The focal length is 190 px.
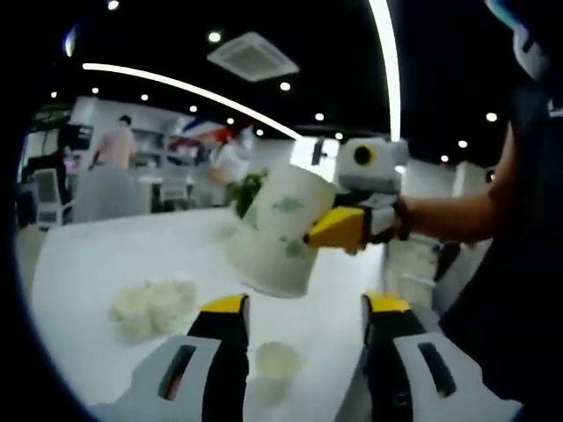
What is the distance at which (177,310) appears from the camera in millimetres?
256

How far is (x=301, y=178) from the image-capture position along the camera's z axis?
11.9cm

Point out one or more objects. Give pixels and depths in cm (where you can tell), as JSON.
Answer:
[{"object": "white table", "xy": [79, 265]}, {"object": "person", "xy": [112, 150]}, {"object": "single open cup", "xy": [275, 359], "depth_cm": 20.8}]

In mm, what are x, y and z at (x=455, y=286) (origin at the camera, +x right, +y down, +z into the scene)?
(932, 422, 786)

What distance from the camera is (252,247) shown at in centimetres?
11.8

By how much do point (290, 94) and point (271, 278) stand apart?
4442 millimetres

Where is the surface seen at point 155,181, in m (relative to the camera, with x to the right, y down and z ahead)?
(-2.134, -0.510, 2.102)

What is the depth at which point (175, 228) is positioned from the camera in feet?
2.526

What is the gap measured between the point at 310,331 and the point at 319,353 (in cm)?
6.8

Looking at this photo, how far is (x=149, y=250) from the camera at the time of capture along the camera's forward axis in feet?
1.674

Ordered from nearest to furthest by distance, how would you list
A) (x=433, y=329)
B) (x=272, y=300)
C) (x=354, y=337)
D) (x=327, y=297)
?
(x=433, y=329)
(x=354, y=337)
(x=272, y=300)
(x=327, y=297)

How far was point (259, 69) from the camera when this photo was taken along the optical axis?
190.4 centimetres

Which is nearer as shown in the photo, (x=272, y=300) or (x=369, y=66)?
(x=272, y=300)

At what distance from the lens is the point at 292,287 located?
0.125 metres

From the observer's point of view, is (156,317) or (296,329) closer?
(156,317)

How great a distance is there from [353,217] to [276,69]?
2.622m

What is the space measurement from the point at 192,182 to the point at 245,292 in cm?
278.5

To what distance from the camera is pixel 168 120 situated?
3.619m
